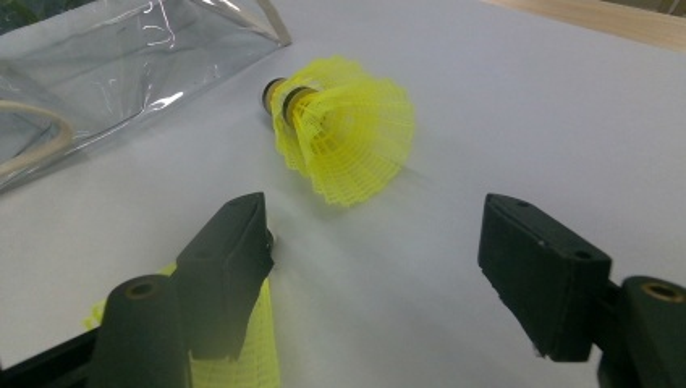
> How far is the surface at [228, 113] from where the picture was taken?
~250 millimetres
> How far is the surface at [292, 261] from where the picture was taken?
~171 millimetres
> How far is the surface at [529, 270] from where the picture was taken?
~80 millimetres
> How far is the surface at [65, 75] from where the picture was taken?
~309 millimetres
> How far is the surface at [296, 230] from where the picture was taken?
~182 millimetres
